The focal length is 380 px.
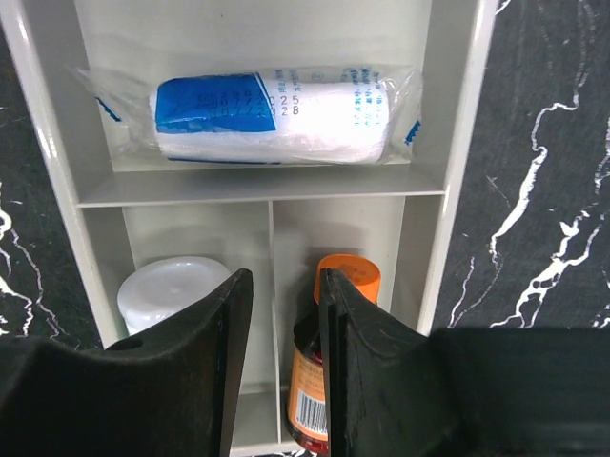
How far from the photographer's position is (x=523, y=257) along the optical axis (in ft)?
0.673

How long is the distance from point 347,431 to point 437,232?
0.096 meters

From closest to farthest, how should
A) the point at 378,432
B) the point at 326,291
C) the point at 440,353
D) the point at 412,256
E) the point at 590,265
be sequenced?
the point at 440,353 < the point at 378,432 < the point at 326,291 < the point at 412,256 < the point at 590,265

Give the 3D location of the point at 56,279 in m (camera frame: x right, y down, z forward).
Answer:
(-0.119, 0.023, 0.177)

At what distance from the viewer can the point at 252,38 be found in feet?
0.463

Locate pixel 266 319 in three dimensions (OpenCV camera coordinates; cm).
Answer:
(-2.1, 4.7, 20.3)

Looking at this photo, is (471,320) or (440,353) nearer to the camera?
(440,353)

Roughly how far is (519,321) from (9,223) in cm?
27.5

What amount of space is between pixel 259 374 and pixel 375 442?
16.8cm

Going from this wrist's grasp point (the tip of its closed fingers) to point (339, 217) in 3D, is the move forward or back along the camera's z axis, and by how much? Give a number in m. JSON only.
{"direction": "forward", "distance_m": 0.031}

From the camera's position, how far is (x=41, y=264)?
0.172 metres

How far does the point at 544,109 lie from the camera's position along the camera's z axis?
168 millimetres

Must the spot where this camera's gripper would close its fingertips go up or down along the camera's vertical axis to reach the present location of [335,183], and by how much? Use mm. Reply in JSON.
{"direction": "up", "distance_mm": 36}

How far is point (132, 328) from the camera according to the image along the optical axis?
0.487 ft

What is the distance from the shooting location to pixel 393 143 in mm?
165

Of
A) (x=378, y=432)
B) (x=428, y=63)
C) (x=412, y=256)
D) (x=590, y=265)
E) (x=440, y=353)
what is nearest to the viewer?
(x=440, y=353)

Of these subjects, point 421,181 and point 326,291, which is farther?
point 421,181

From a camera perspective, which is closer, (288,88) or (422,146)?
(288,88)

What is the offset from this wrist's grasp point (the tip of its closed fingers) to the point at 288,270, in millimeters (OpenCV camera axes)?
(-1, 3, 41)

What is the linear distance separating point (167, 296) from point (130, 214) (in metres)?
0.045

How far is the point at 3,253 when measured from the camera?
168mm

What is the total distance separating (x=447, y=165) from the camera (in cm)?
13.9

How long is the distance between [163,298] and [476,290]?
16.6 centimetres

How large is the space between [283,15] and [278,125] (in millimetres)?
48

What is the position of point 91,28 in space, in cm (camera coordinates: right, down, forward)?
(-7.7, -7.3, 13.3)

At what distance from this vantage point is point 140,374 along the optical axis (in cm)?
4.6

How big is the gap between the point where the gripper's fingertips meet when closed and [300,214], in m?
0.038
